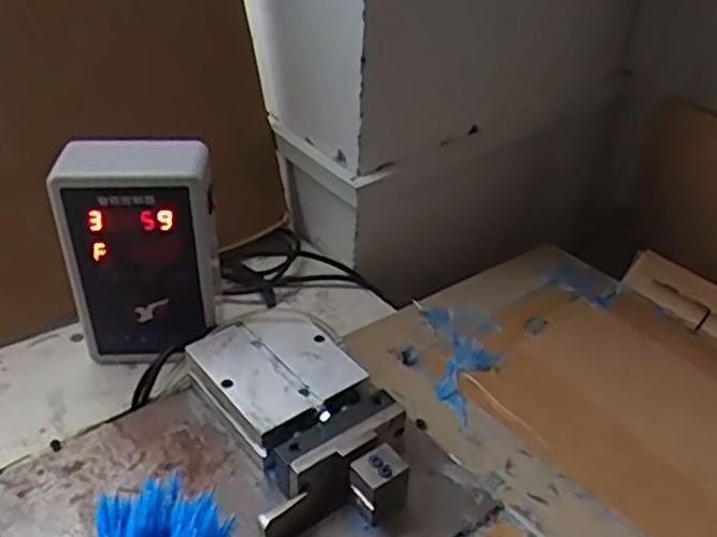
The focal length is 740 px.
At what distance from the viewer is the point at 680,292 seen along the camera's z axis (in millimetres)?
706

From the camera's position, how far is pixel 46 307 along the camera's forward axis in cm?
64.8

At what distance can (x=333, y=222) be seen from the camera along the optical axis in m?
0.735

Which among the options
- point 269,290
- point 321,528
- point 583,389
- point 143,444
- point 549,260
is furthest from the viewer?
point 549,260

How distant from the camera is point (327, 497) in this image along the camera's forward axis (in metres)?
0.494

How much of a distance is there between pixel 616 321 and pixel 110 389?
0.465 metres

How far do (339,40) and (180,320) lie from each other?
26.8cm

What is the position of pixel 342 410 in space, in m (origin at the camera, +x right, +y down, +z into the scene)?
(-0.012, 0.104, 0.538)

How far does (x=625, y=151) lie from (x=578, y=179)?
12.5 cm

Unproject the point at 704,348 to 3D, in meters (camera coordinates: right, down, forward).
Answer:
(0.319, 0.074, 0.682)

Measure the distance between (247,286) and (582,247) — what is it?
597mm

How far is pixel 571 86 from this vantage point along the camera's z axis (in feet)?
2.970

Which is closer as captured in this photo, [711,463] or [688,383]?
[711,463]

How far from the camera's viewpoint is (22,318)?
0.642 metres

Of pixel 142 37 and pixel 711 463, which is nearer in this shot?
pixel 711 463

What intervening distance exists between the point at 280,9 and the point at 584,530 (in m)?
0.501

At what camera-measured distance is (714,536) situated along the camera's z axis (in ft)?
1.686

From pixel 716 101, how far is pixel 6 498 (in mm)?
739

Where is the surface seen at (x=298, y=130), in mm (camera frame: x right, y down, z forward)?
(-58, -134, 716)

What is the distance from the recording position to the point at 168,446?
0.541 metres

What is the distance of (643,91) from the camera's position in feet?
2.644

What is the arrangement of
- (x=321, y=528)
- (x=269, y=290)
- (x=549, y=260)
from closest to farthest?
(x=321, y=528), (x=269, y=290), (x=549, y=260)
